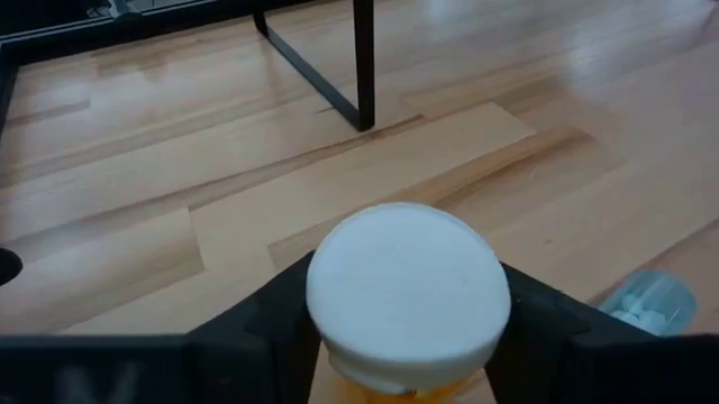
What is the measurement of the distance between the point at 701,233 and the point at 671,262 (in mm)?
28

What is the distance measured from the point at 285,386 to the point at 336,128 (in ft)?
0.626

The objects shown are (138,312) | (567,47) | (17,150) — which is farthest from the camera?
(567,47)

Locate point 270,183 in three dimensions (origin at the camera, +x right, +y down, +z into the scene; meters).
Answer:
(-0.052, -0.013, 0.207)

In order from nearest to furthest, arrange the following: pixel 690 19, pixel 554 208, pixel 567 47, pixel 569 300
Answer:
pixel 569 300, pixel 554 208, pixel 567 47, pixel 690 19

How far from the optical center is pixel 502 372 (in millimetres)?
79

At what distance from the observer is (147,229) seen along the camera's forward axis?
0.615 ft

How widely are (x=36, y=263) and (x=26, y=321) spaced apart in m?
0.033

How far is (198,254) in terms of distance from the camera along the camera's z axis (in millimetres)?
176

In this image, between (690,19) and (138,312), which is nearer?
(138,312)

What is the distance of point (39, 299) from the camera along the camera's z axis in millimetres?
163

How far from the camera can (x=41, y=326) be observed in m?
0.154

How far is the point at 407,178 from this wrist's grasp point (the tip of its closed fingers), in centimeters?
10.3

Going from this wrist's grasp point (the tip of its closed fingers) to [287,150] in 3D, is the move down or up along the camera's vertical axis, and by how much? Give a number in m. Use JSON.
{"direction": "up", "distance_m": 0.053}

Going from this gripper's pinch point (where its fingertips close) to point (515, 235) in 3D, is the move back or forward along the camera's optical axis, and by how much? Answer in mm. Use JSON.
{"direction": "forward", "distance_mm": 69}

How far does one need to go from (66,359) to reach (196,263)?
14.9 cm

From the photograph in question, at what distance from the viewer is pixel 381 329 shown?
7.3cm

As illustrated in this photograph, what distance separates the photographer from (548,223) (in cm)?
18.2

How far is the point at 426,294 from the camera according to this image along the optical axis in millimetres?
77

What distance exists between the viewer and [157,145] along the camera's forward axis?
233 mm

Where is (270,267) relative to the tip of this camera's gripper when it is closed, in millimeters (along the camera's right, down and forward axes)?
(-53, 10, 61)

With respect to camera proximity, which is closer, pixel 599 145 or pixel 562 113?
pixel 599 145

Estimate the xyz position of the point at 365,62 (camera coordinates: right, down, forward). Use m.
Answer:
(0.002, -0.079, 0.199)

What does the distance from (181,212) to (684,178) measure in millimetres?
276

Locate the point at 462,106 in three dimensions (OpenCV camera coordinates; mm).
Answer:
(69, -69, 250)

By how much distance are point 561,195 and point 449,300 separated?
14.9 cm

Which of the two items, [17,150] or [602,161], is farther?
[17,150]
